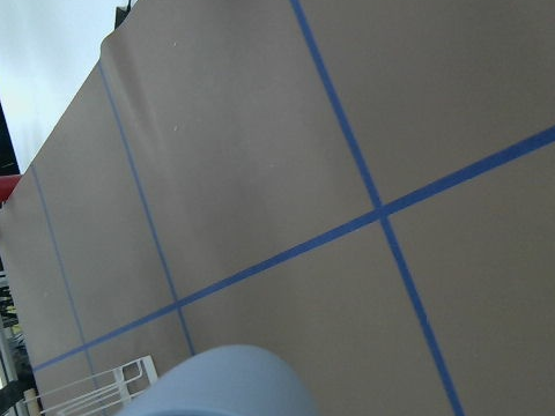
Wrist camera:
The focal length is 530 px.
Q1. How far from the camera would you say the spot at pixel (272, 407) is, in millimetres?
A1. 144mm.

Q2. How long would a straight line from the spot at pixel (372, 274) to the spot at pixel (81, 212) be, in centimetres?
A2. 65.4cm.

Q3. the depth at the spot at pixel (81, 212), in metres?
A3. 0.970m.

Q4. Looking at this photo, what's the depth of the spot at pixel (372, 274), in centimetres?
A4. 49.2cm.

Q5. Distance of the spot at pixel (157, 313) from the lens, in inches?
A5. 31.9in.

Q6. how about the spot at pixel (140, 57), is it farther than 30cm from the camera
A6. Yes.

